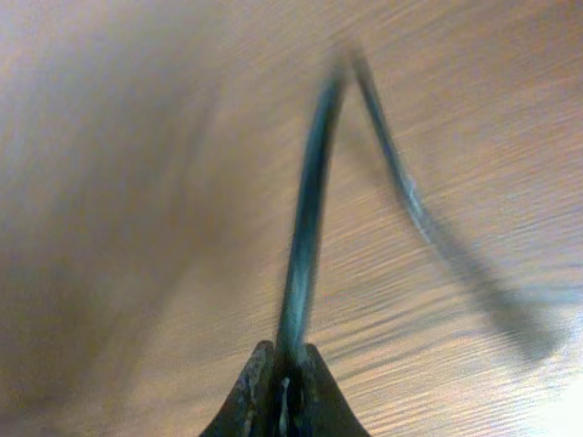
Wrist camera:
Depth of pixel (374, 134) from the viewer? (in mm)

About 208 mm

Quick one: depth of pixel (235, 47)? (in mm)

About 238 mm

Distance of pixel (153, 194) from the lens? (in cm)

About 23.9 cm

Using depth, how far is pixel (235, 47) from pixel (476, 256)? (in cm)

About 18.0 cm

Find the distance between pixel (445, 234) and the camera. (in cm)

About 19.1 cm

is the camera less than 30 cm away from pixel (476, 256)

Yes

